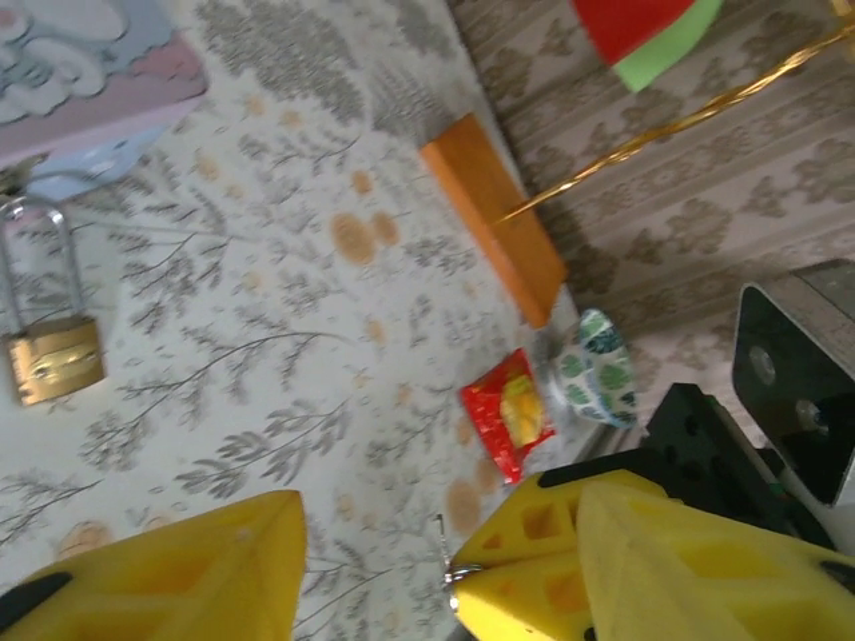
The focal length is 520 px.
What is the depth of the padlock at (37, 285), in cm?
18.2
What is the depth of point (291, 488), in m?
0.264
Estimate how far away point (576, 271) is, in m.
0.694
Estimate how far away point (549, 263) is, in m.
0.583
